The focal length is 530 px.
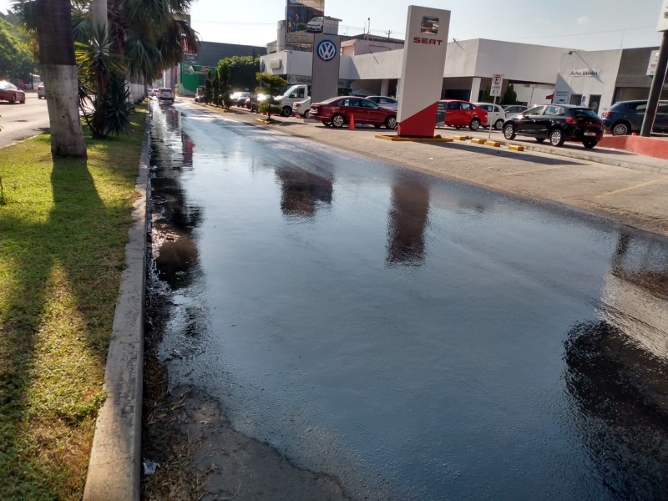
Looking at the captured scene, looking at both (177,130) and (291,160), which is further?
(177,130)

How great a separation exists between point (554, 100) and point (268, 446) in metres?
41.1

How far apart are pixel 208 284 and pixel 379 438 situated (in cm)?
286

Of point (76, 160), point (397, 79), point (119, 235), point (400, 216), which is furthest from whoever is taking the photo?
point (397, 79)

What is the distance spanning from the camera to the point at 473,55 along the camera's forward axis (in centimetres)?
3759

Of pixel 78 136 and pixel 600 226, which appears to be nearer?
pixel 600 226

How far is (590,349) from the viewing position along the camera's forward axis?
4.29 m

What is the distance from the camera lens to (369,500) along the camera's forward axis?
2.61 metres

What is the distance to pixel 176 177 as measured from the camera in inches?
455

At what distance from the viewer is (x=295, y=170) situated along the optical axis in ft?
43.1

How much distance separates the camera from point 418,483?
8.98ft

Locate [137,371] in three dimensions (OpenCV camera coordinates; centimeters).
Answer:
(-123, 76, 334)

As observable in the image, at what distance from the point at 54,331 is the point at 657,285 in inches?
236

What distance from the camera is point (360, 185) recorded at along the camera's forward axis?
11422 mm

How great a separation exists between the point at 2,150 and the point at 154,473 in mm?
12457

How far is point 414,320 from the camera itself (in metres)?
4.68

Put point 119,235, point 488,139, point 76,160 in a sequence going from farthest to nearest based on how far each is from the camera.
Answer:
point 488,139 > point 76,160 > point 119,235

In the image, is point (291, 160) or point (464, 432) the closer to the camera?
point (464, 432)

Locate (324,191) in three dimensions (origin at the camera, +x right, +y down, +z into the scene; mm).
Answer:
(-191, -1169, 10578)

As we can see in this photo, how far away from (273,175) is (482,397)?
9.41m

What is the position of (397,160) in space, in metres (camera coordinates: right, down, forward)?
(1.96, -2.79, 16.56)

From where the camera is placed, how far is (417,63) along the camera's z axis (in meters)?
21.6

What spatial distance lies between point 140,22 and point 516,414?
28.4m
